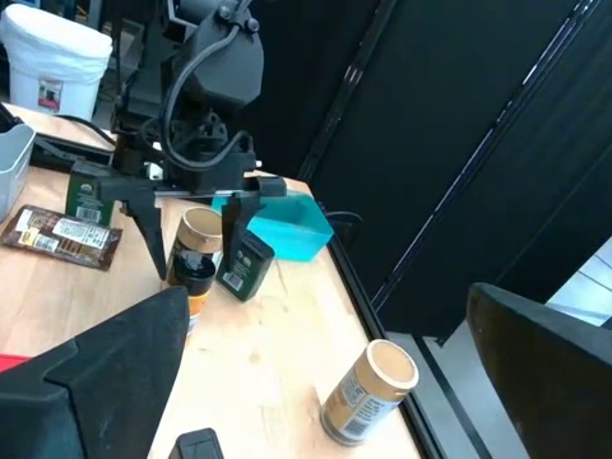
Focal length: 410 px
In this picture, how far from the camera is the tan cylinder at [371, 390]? 396 mm
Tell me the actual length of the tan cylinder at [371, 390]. 121 mm
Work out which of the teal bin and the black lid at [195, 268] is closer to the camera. the black lid
